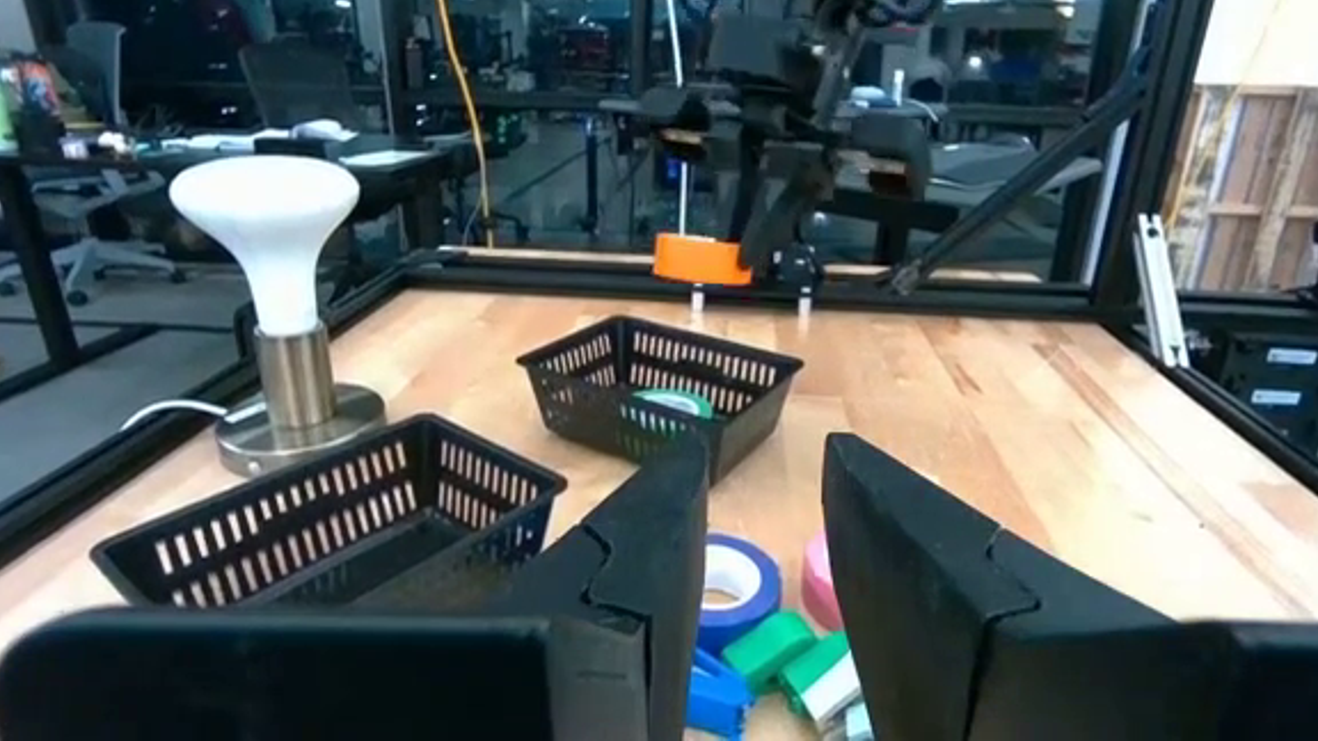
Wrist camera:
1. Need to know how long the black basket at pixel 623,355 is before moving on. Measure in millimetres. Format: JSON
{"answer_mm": 175}
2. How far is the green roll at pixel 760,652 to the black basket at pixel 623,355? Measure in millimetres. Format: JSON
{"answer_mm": 303}
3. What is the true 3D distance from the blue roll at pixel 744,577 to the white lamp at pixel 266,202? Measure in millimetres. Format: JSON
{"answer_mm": 318}
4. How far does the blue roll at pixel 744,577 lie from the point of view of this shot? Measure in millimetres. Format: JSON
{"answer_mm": 344}
